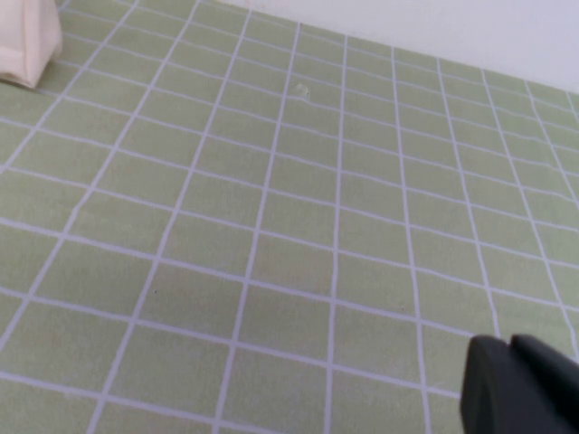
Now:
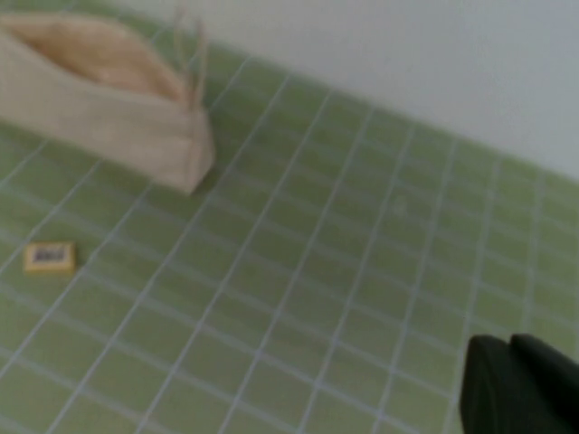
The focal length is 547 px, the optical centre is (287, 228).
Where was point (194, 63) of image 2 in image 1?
out of view
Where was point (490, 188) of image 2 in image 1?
[395, 76]
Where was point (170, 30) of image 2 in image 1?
out of view
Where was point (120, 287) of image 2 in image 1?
out of view
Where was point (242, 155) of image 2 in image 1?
[102, 54]
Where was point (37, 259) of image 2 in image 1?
out of view
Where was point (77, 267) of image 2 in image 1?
out of view
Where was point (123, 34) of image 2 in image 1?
out of view
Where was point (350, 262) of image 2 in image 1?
[259, 149]
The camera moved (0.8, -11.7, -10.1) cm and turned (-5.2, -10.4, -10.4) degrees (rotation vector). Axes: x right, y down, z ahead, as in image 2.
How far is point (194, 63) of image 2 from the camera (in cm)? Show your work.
Match in image 1: out of view, so can't triangulate
Depth by eye ~ 59.1 cm
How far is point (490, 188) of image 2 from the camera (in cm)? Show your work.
Match in image 1: (395, 76)
Lens distortion: small
With the camera's turn undone = (395, 76) rotated by (5.2, 10.4, 10.4) degrees = (541, 44)
Shift in y = 44 - 188 = -144 px
Pixels from centre = 44 - 228 = -184 px
Depth = (focal length * move down - pixels from centre * move ahead) / shift = (547 * (-11.7) - (-184) * (-10.1)) / (-144) = (-6399.9 - 1858.4) / (-144) = -8258.3 / (-144) = 57.3 cm
